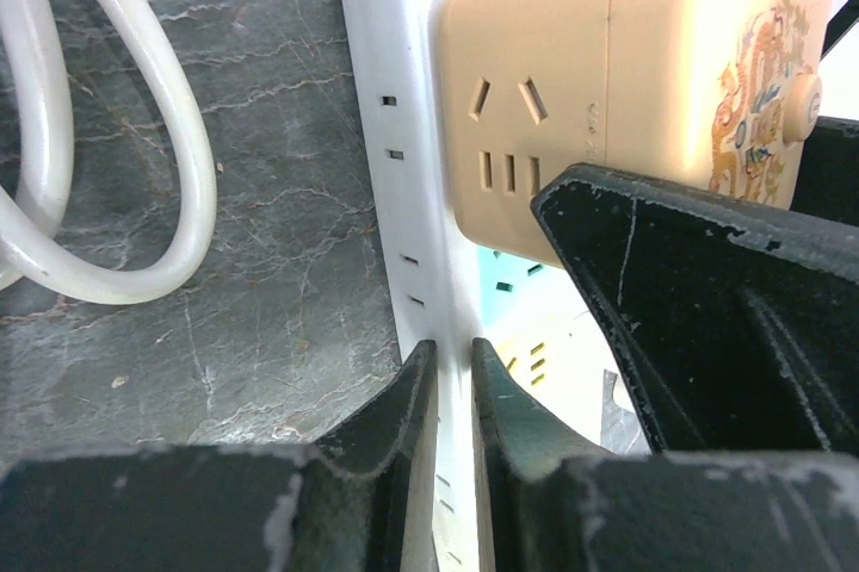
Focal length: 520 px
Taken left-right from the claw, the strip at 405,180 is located 1.2 centimeters left.
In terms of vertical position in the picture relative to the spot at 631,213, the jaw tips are further down.
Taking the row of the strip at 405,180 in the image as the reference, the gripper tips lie below it.
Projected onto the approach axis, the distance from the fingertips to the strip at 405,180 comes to 2.3 centimeters.
